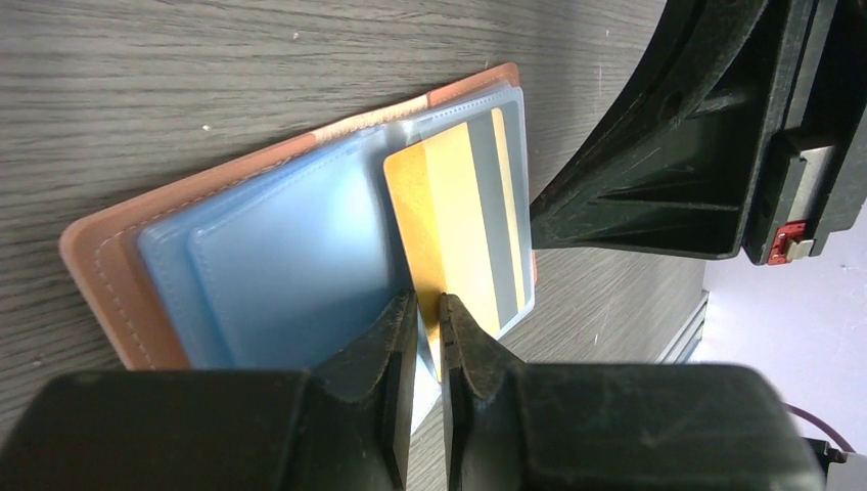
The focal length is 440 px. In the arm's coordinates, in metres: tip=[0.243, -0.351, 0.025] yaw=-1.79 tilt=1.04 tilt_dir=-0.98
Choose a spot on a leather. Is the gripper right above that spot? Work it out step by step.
Leather: pixel (97, 240)
Going straight down, the gripper lands at: (406, 295)
Error right in the image ≈ -0.086 m
Error up in the image ≈ 0.032 m
Image right, in the arm's axes = (cos(yaw), sin(yaw)) = (cos(-1.79), sin(-1.79)) = (-0.217, -0.976)
Image up, in the arm's axes = (-sin(yaw), cos(yaw)) = (0.976, -0.217)
Move = error right × image right + error up × image up = -0.086 × (-0.217, -0.976) + 0.032 × (0.976, -0.217) = (0.050, 0.077) m
Target = tip + move = (0.243, -0.351) + (0.050, 0.077) = (0.293, -0.274) m
Distance to move = √(0.050² + 0.077²) = 0.092 m
Lined up (within 0.02 m)? 0.092 ≥ 0.02, so no
